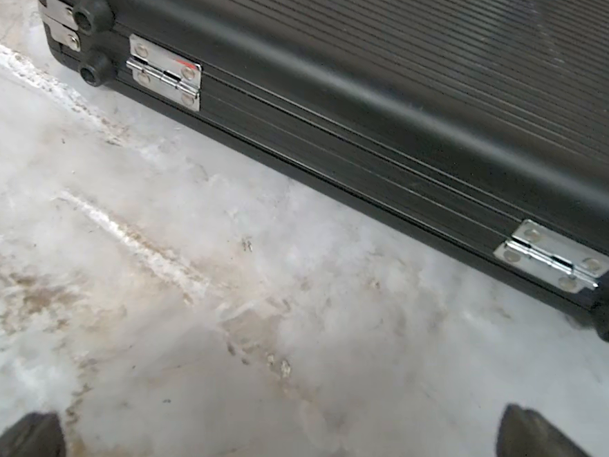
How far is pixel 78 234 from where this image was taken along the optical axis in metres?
0.173

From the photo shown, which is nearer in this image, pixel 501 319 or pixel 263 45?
pixel 263 45

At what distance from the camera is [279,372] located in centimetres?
16.6

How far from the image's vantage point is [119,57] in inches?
7.25

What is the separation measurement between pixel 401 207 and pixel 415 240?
0.075ft

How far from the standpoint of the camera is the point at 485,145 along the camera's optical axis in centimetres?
15.7

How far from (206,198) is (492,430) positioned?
0.131 m

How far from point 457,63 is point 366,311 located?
9.4 centimetres

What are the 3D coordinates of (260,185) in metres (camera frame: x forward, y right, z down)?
(0.202, -0.019, -0.018)

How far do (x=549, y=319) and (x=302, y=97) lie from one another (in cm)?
13.1

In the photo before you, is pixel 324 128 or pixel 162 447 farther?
pixel 324 128

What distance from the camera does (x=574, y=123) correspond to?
0.168 meters

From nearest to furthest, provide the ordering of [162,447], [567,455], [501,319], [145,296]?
1. [567,455]
2. [162,447]
3. [145,296]
4. [501,319]

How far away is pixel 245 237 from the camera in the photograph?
18.8 cm

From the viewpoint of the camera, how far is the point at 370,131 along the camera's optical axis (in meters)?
0.167

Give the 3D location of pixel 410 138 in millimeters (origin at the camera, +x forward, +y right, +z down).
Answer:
(162, 37, -30)

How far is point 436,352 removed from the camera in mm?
181

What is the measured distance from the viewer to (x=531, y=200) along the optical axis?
6.36 inches

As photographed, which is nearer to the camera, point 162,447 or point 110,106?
point 162,447

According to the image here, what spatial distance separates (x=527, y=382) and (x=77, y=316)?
163 mm

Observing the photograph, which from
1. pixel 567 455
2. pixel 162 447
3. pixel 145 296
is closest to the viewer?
pixel 567 455

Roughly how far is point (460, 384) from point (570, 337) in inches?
2.17

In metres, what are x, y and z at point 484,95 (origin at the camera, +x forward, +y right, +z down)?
(0.167, 0.065, -0.046)
